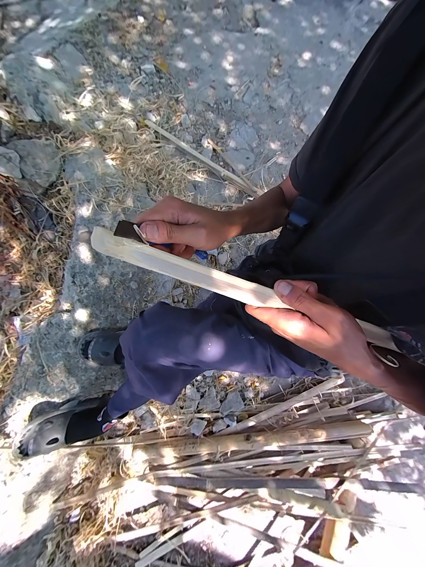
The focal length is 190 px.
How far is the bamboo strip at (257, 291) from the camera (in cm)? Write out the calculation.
Edge pixels: (91, 237), (393, 342)
Physical size ≈ 35.8 cm
Apparent size = sqrt((393 - 91)^2 + (342 - 237)^2) = 320 px
Distance from the camera = focal length * physical size / apparent size = 190 * 35.8 / 320 = 21.3 cm
